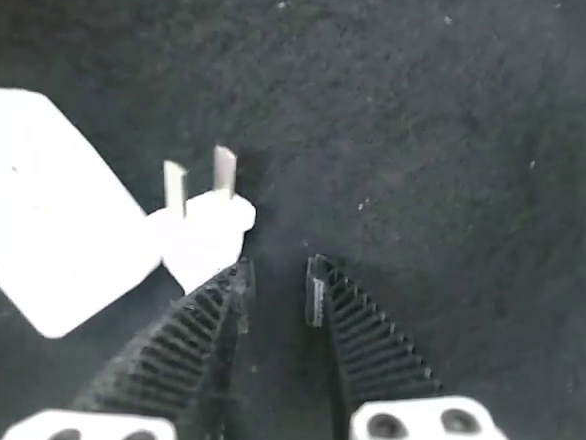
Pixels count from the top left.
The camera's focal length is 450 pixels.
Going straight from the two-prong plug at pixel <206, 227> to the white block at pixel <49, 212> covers 36 mm.
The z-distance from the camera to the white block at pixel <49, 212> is 107 mm.
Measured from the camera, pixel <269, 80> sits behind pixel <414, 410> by 31 mm.
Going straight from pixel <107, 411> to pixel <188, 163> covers 59 mm.
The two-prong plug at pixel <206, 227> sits 117 mm from the camera.
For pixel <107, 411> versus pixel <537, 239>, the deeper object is pixel <537, 239>.
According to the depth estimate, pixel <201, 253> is 119 mm from the camera.
